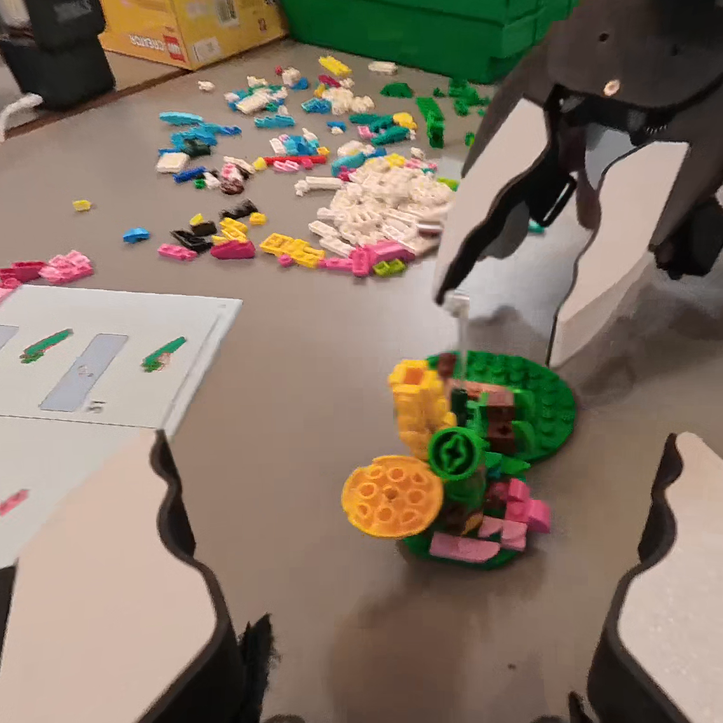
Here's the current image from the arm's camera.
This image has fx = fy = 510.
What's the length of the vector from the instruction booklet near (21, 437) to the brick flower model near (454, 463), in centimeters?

18.9 centimeters

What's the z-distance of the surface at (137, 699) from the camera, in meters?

0.059 meters

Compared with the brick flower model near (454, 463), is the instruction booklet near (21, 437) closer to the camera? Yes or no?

No

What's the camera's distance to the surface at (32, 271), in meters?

0.325 meters

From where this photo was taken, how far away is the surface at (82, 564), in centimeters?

8.1 centimeters

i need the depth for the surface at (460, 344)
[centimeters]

25.8 centimeters

